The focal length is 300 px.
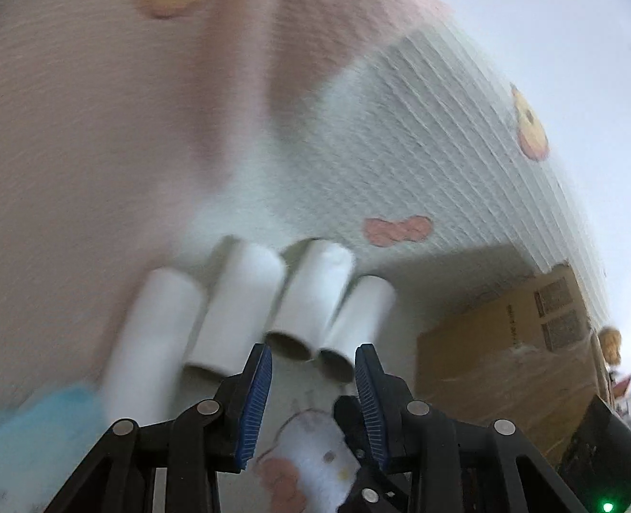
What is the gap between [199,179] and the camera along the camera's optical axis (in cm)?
19.8

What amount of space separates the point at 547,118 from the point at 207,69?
279 mm

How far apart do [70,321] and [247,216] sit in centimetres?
16.0

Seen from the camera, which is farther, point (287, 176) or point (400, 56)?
point (287, 176)

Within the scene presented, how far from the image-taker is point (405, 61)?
15.4 cm

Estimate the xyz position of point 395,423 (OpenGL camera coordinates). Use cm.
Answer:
(2.2, -4.6, -7.1)

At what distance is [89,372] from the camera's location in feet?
0.423

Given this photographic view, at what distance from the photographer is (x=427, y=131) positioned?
188 millimetres

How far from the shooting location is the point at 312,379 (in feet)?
0.747

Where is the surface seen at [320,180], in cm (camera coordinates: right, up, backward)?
(0.4, 6.1, -23.2)

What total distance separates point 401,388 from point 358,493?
54 mm

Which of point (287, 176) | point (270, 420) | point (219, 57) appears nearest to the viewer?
point (219, 57)

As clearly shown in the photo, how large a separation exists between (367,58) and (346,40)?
0.059ft

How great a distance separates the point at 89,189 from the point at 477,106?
0.249 m

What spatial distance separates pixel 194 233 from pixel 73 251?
0.326 ft

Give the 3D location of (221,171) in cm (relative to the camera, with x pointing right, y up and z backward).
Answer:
(-7.0, 6.5, -20.8)

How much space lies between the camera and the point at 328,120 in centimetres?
19.3

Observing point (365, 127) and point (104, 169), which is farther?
point (365, 127)

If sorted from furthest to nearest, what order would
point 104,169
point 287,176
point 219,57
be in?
point 287,176
point 219,57
point 104,169

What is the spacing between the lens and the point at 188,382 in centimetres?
17.3

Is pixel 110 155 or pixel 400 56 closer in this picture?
pixel 110 155

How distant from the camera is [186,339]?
0.529ft

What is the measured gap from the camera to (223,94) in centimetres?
16.9
